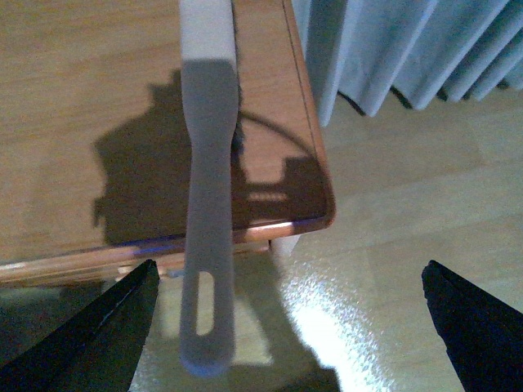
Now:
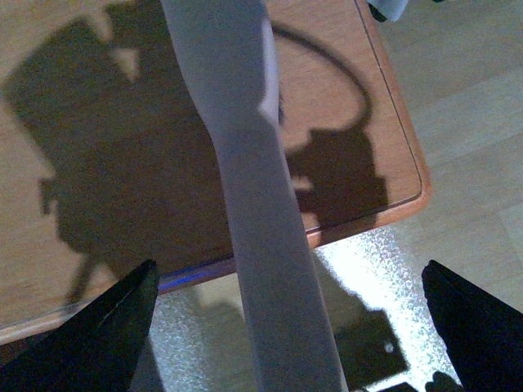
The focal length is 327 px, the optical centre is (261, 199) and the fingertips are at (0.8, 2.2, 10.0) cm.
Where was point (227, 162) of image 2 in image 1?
[196, 154]
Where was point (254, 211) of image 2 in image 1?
[202, 186]
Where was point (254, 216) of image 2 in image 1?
[201, 189]
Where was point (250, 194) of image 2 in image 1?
[204, 175]
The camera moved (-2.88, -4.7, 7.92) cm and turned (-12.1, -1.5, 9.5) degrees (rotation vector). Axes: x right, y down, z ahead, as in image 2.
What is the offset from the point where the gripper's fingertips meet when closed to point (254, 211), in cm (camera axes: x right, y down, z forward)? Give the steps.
In image 1: (202, 186)
Lens distortion: small
With the camera's turn undone = (202, 186) rotated by (12.1, 1.5, -9.5) degrees = (202, 125)
Shift in y = 125 − 211 = -86 px
Pixels from centre = 125 − 199 = -74 px
Depth = (focal length × move down − pixels from centre × move ahead) / shift = (327 × (-4.7) − (-74) × 7.92) / (-86) = (-1536.9 − (-586.08)) / (-86) = -950.82 / (-86) = 11.1 cm
Right of the camera = (x − centre x) × depth / focal length = (254 − 261) × 11.1 / 327 = -0.2 cm
Down from the camera = (y − centre y) × depth / focal length = (211 − 199) × 11.1 / 327 = 0.4 cm
From the fingertips = (right, down, depth) − fingertips = (-0.2, 0.4, 11.1) − (0.8, 2.2, 10.0) = (-1.0, -1.8, 1.1) cm
Between the fingers? no
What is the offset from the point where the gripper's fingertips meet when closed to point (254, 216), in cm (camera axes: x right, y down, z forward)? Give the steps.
In image 1: (201, 189)
Lens distortion: small
With the camera's turn undone = (201, 189) rotated by (12.1, 1.5, -9.5) degrees = (202, 129)
Shift in y = 129 − 216 = -87 px
Pixels from centre = 129 − 199 = -70 px
Depth = (focal length × move down − pixels from centre × move ahead) / shift = (327 × (-4.7) − (-70) × 7.92) / (-87) = (-1536.9 − (-554.4)) / (-87) = -982.5 / (-87) = 11.3 cm
Right of the camera = (x − centre x) × depth / focal length = (254 − 261) × 11.3 / 327 = -0.2 cm
Down from the camera = (y − centre y) × depth / focal length = (216 − 199) × 11.3 / 327 = 0.6 cm
From the fingertips = (right, down, depth) − fingertips = (-0.2, 0.6, 11.3) − (0.8, 2.2, 10.0) = (-1.0, -1.6, 1.3) cm
Between the fingers? no
